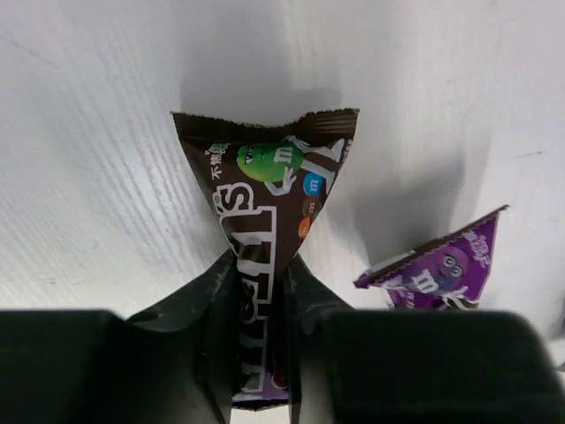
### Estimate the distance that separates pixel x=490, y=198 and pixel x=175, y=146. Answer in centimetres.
14.1 cm

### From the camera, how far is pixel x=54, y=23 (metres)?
0.103 m

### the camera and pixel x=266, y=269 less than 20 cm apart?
yes

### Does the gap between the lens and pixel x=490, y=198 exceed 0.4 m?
no

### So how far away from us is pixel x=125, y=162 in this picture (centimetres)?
12.9 cm

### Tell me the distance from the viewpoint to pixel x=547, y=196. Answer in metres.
0.163 m

